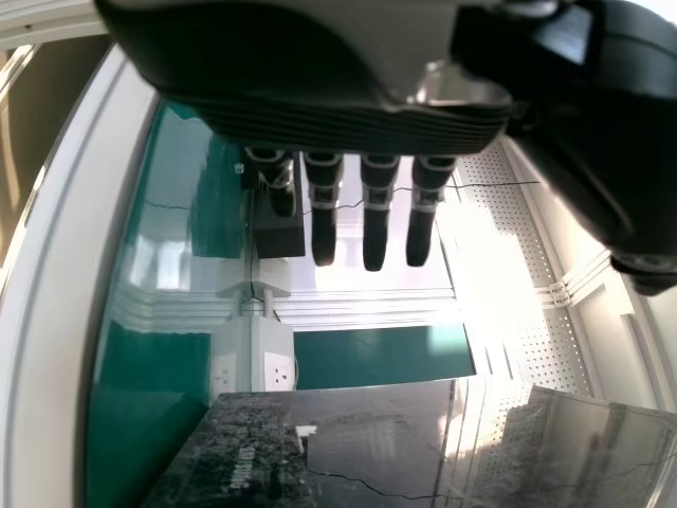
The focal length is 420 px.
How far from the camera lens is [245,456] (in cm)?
18.4

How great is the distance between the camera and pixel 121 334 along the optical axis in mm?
150

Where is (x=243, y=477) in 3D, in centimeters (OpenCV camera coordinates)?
(-4.5, 10.2, 15.8)

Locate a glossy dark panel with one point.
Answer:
(370,434)

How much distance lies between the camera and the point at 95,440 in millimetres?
118

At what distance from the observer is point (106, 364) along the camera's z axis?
0.439 feet

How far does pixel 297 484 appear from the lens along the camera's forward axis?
15.5cm

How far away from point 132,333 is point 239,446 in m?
0.09

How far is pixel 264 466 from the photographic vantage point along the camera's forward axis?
17.3 cm

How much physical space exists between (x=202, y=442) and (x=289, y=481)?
73 mm

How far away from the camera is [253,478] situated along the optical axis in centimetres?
15.8

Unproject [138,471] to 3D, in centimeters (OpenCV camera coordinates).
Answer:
(-9.1, 9.9, 14.8)

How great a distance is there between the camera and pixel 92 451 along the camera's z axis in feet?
0.37
